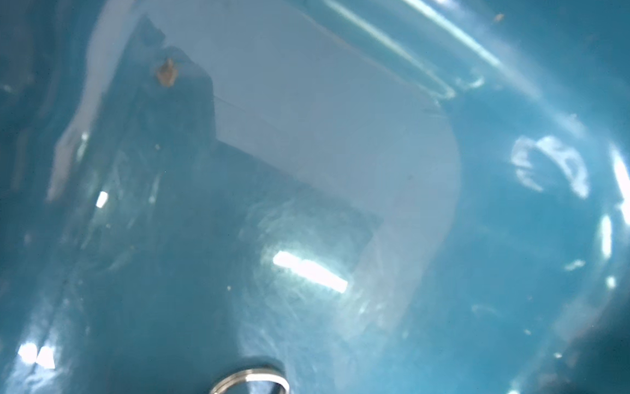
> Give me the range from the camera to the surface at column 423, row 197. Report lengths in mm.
about 81 millimetres
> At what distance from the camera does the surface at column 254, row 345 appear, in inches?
about 3.0 inches
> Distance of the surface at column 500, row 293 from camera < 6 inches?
yes
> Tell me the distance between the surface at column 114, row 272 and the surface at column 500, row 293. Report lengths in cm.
about 8.4 centimetres
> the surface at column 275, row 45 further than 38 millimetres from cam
yes
